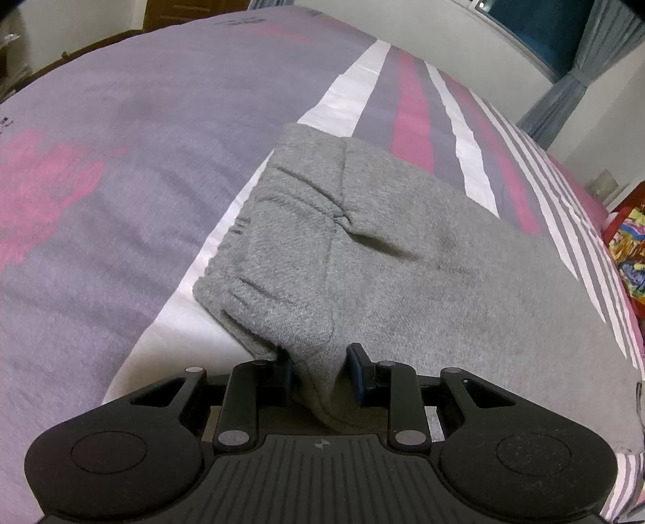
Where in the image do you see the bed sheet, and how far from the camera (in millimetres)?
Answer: <101, 169>, 142 millimetres
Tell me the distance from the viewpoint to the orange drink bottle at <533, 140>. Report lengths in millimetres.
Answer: not in view
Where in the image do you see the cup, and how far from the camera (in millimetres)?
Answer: not in this picture
